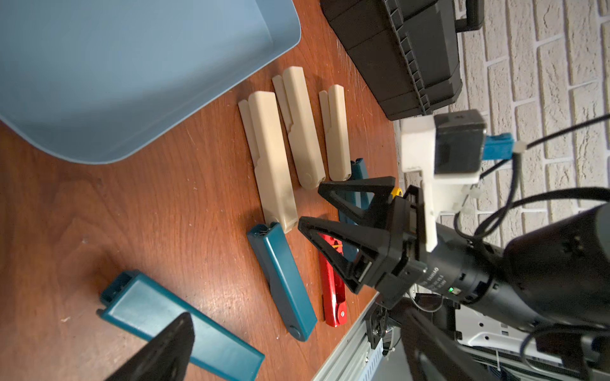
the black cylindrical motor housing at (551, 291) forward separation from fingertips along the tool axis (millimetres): 34
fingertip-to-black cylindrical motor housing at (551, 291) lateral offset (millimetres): 162 right
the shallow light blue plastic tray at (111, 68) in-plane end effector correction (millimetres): 133 left, 95 up
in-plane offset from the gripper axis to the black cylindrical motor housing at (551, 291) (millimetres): 162 right, 26 down
